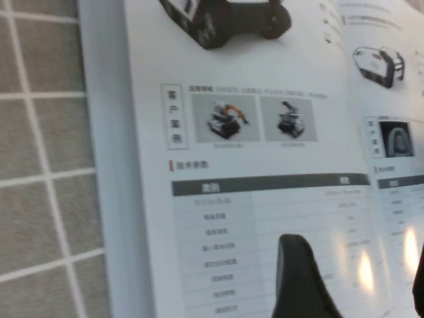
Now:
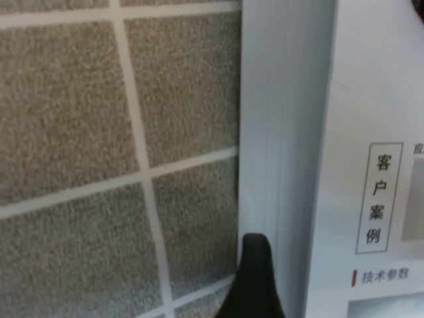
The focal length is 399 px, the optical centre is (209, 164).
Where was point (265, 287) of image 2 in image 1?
on the gripper
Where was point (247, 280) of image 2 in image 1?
on the gripper
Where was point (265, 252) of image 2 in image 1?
on the gripper
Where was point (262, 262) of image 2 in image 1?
on the gripper
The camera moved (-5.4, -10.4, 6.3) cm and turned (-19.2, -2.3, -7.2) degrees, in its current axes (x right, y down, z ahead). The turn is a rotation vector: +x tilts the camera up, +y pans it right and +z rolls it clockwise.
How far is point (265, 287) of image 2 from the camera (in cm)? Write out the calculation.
Match in image 1: it moves with the camera, so can't triangulate
Estimated depth ~ 8.3 cm
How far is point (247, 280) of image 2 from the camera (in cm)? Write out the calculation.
Match in image 1: it moves with the camera, so can't triangulate
Estimated depth ~ 8.6 cm
